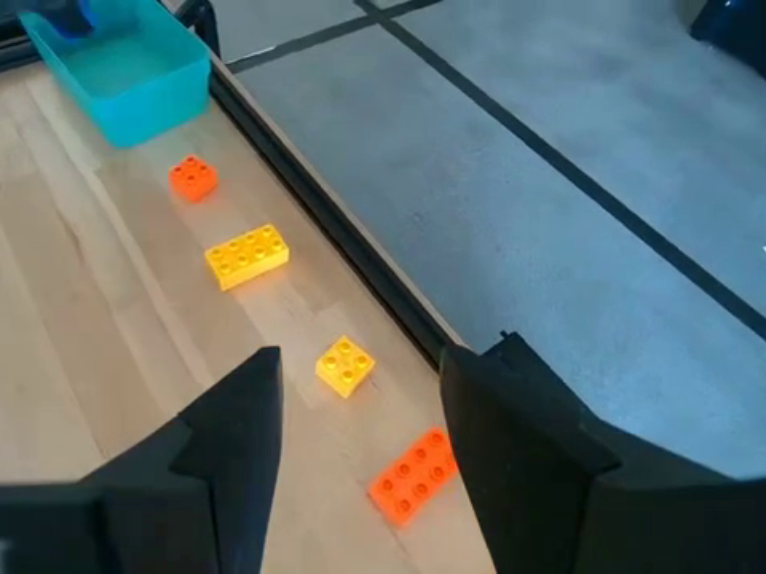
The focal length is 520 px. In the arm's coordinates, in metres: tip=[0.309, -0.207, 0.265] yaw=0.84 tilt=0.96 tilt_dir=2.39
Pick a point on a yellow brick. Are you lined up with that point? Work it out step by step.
Yellow brick: pixel (251, 254)
Where the gripper would land if lowered straight down: (319, 558)
Error right in the picture: about -0.061 m
Error up in the picture: about 0.227 m
Picture right, in the arm's axes = (cos(yaw), sin(yaw)) = (cos(0.84), sin(0.84)) = (0.667, 0.745)
Picture up, in the arm's axes = (-sin(yaw), cos(yaw)) = (-0.745, 0.667)
Move = error right * picture right + error up * picture up = -0.061 * (0.667, 0.745) + 0.227 * (-0.745, 0.667) = (-0.210, 0.106) m
Target = tip + move = (0.309, -0.207) + (-0.210, 0.106) = (0.099, -0.101) m
Length of the move = sqrt((-0.210)^2 + 0.106^2) = 0.235 m
Lined up (within 0.02 m)? 0.235 >= 0.02, so no
